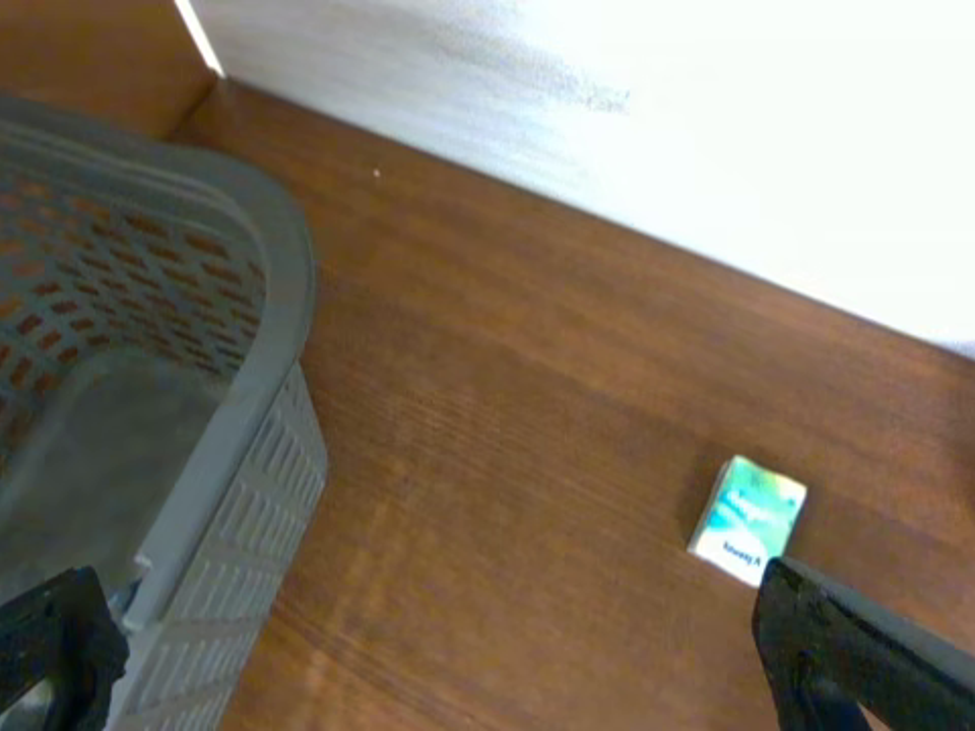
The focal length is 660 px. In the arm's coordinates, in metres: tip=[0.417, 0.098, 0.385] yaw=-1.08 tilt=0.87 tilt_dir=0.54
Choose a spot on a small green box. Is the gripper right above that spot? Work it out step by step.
Small green box: pixel (756, 498)
Going straight down, the gripper lands at: (469, 641)
Offset right in the picture ≈ 0.202 m
Offset up in the picture ≈ 0.092 m
Picture right, in the arm's axes = (cos(yaw), sin(yaw)) = (cos(-1.08), sin(-1.08)) = (0.471, -0.882)
Picture up, in the arm's axes = (-sin(yaw), cos(yaw)) = (0.882, 0.471)
Move = offset right × picture right + offset up × picture up = 0.202 × (0.471, -0.882) + 0.092 × (0.882, 0.471) = (0.176, -0.135) m
Target = tip + move = (0.417, 0.098) + (0.176, -0.135) = (0.593, -0.037) m
Length of the move = √(0.176² + (-0.135)²) = 0.222 m
Lined up (within 0.02 m)? 0.222 ≥ 0.02, so no
